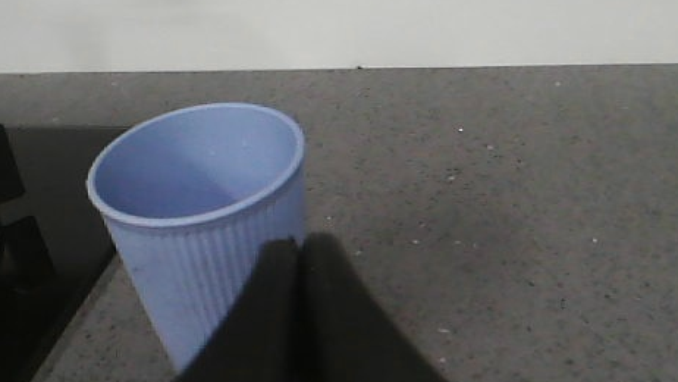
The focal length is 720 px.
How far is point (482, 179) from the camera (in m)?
0.415
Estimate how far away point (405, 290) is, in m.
0.346
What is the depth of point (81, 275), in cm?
37.8
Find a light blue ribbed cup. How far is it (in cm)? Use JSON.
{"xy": [200, 184], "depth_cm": 31.7}
